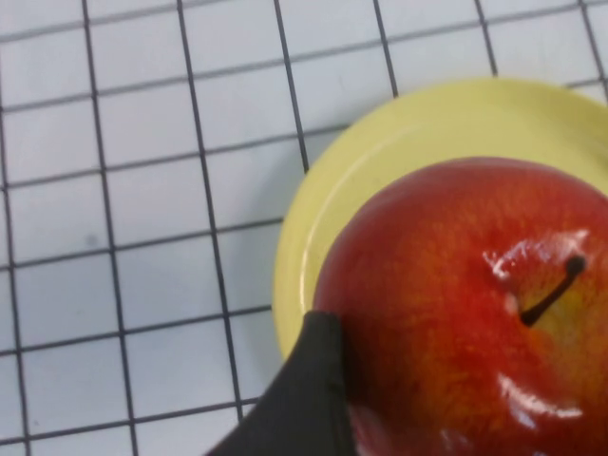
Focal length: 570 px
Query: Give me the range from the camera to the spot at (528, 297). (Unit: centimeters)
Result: It's 9.3 centimetres away.
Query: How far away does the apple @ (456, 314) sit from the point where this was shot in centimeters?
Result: 9.1 centimetres or so.
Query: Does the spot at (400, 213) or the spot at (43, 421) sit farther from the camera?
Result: The farther one is the spot at (43, 421).
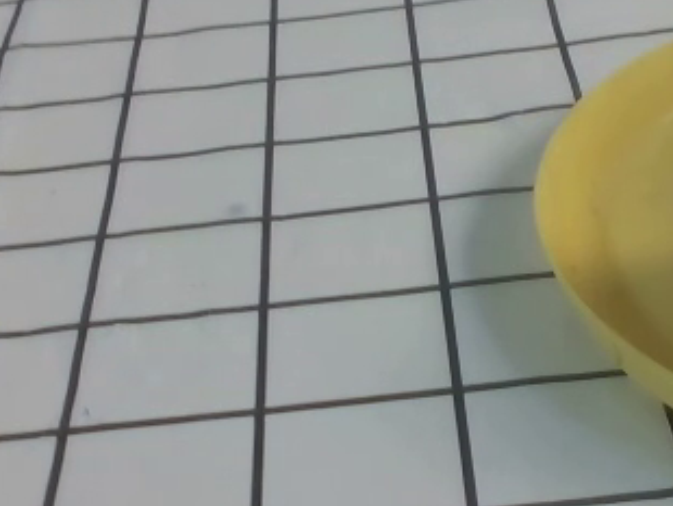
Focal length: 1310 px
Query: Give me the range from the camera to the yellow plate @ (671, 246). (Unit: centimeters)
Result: It's 33.7 centimetres away.
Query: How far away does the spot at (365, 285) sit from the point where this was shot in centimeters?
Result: 34.6 centimetres or so.
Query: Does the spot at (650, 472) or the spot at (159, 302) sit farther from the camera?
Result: The farther one is the spot at (159, 302).
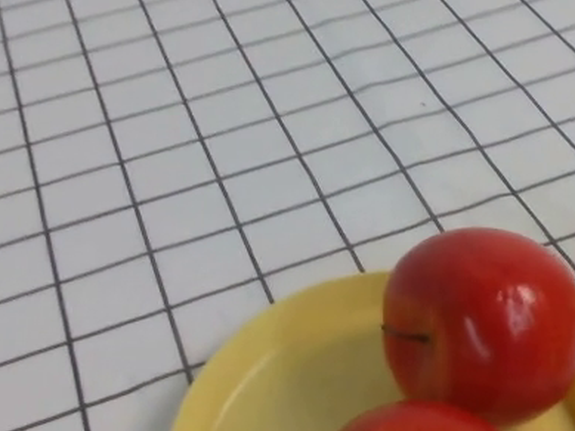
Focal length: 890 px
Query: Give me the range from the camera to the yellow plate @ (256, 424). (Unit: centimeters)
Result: It's 38.2 centimetres away.
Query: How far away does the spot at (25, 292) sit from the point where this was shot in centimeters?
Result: 46.1 centimetres or so.
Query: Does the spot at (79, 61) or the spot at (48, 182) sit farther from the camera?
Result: The farther one is the spot at (79, 61).
